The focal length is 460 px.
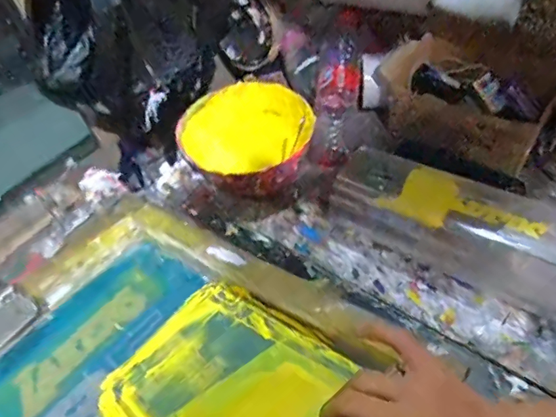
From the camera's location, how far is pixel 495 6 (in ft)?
2.010

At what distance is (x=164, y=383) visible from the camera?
1.503 feet

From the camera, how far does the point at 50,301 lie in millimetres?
553

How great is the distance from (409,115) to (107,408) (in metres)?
0.523

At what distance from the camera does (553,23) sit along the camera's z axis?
1.951 ft

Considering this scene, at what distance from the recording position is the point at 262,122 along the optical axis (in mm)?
688

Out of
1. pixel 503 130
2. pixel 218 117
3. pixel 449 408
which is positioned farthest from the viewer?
pixel 218 117

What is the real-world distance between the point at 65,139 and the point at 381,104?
550mm

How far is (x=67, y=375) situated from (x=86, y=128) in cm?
50.9

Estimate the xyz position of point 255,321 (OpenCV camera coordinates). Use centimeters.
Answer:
(-2.1, 12.0, 48.3)

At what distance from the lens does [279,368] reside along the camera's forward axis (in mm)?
442

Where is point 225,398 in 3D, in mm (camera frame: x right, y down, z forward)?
(-48, 181, 434)

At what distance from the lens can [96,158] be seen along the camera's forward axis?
0.918 meters

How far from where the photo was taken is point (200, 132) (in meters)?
0.710

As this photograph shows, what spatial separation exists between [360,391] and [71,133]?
2.498 feet

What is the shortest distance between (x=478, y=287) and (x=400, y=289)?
89 mm

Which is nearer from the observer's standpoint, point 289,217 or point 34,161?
point 289,217

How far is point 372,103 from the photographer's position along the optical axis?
2.324ft

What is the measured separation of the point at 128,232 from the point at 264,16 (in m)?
0.416

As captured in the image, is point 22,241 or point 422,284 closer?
point 422,284

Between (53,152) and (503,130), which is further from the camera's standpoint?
(53,152)

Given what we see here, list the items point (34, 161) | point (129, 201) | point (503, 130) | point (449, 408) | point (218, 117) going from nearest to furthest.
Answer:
1. point (449, 408)
2. point (503, 130)
3. point (129, 201)
4. point (218, 117)
5. point (34, 161)

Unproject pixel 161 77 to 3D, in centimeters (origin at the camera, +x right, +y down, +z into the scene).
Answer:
(-15.4, -17.7, 69.7)
